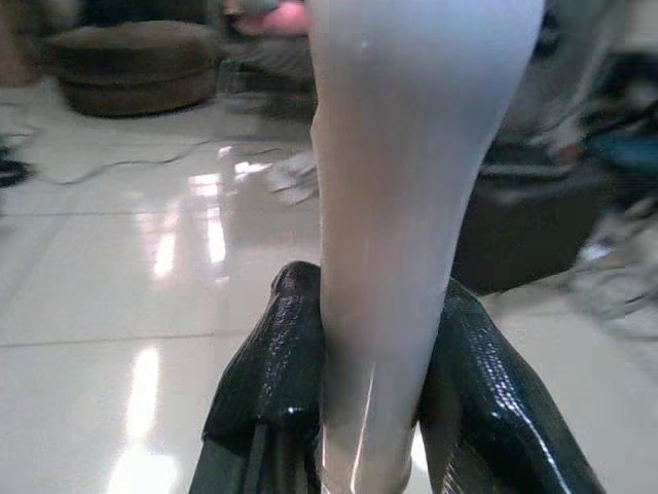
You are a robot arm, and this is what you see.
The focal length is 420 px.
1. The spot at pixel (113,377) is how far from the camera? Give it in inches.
32.4 inches
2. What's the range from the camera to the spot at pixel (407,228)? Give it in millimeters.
57 millimeters
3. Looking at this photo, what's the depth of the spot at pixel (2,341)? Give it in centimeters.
86.7 centimeters
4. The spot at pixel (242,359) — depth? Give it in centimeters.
6.5 centimeters
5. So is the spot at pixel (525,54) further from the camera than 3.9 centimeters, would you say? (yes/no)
Yes
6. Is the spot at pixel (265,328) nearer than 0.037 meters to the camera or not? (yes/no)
No
